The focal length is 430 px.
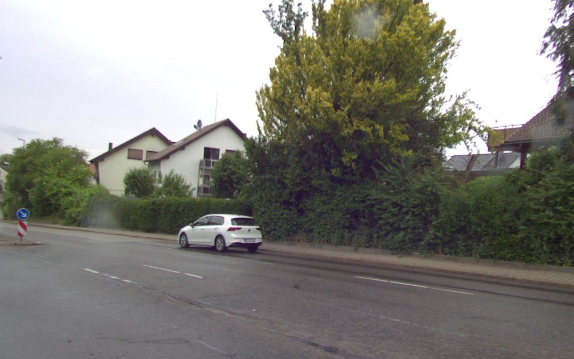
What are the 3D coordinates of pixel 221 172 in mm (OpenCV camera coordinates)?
(-5886, -612, 39343)

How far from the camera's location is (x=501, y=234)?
12.9 metres

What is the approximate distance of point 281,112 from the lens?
19.2 meters

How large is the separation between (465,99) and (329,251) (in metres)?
7.91

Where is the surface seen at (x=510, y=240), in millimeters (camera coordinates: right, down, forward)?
(6800, 1792, 12619)

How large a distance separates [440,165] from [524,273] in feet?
18.6

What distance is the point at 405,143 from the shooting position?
18209 mm

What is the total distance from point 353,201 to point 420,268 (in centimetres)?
529

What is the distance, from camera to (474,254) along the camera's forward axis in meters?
13.4

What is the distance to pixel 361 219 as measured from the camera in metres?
17.3

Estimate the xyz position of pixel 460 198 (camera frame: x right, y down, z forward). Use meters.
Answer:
(5.79, 0.60, 14.01)

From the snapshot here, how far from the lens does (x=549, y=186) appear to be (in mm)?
12611

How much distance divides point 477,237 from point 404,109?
5.43 m

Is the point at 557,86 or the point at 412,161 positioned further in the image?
the point at 412,161

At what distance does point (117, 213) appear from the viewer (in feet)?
109

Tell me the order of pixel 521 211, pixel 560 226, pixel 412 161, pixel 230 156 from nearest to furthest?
pixel 560 226
pixel 521 211
pixel 412 161
pixel 230 156

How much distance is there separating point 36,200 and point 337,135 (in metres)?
43.4

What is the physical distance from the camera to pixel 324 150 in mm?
18495

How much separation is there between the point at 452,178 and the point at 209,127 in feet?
138

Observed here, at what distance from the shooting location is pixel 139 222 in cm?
3060

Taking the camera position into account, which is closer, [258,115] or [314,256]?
[314,256]

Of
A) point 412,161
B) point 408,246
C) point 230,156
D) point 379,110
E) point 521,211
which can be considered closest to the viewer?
point 521,211

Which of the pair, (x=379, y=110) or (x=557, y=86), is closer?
(x=557, y=86)
